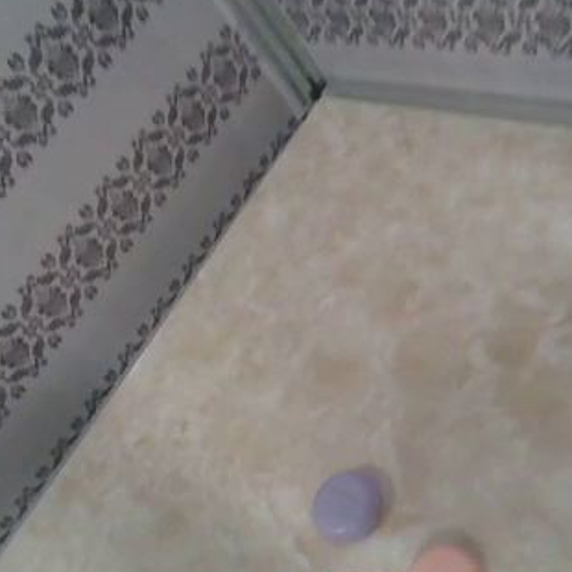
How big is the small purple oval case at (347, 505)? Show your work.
Physical span ≈ 4.8 cm
Opposite edges: (347, 471), (347, 541)
Apparent span = 541 - 471 = 70 px
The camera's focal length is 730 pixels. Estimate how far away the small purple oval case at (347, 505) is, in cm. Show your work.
Depth = focal length * physical span / apparent span = 730 * 4.8 / 70 = 50.1 cm
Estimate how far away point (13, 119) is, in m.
0.630
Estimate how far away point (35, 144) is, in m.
0.651
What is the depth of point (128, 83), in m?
0.696
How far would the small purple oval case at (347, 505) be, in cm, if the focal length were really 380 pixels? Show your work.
Depth = focal length * physical span / apparent span = 380 * 4.8 / 70 = 26.1 cm
